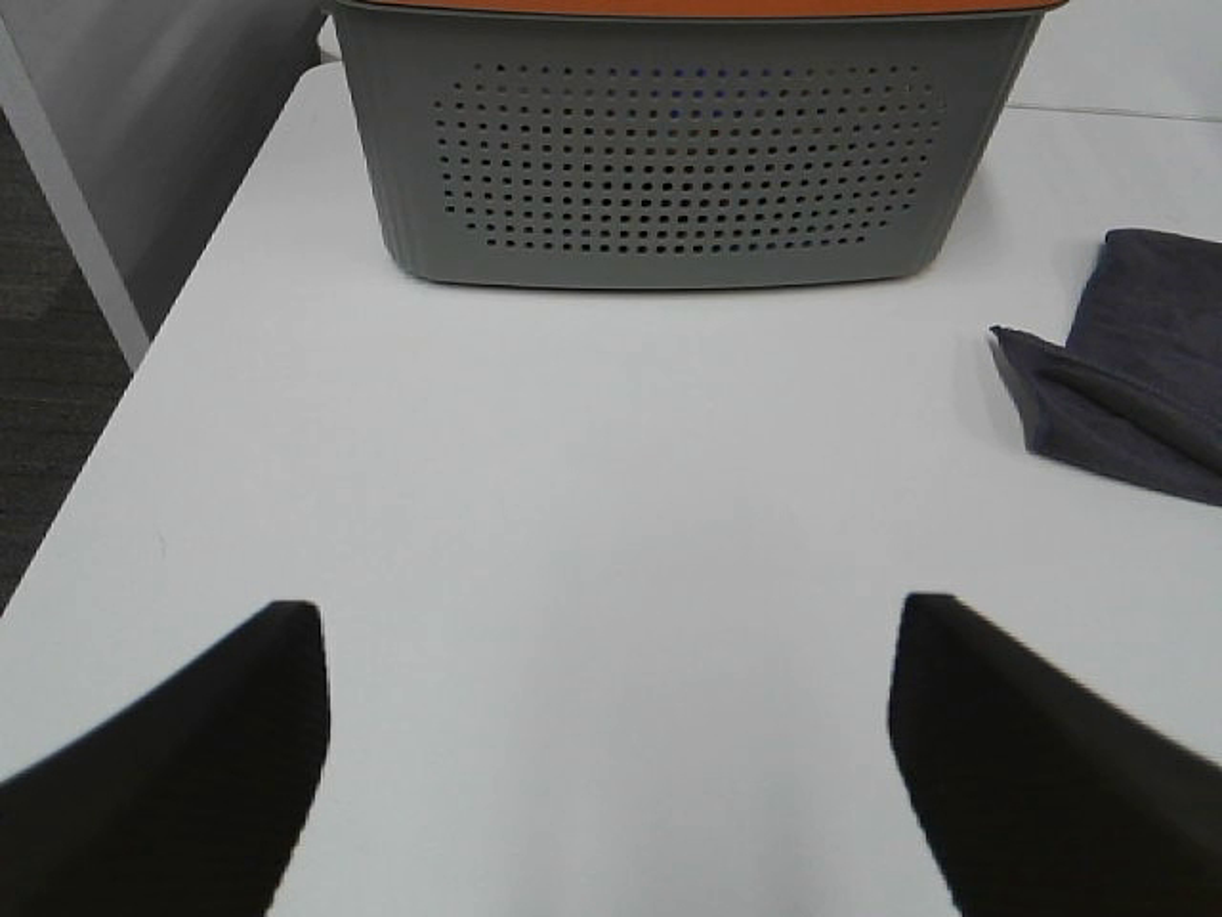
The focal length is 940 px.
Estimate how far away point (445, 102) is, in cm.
44.7
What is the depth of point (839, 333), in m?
0.53
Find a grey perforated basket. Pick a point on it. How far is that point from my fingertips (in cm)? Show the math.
Where the fingertips would meet: at (606, 664), depth ~ 12.1 cm
Grey perforated basket: at (548, 151), depth ~ 46.8 cm
Ahead = object depth - fingertip depth = 46.8 - 12.1 = 34.7 cm
Right of the fingertips ~ -2.9 cm
Down from the fingertips ~ -16.3 cm
Straight-line distance = sqrt(ahead**2 + right**2 + down**2) = sqrt(34.7**2 + (-2.9)**2 + (-16.3)**2) = 38.4 cm
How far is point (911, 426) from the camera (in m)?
0.49
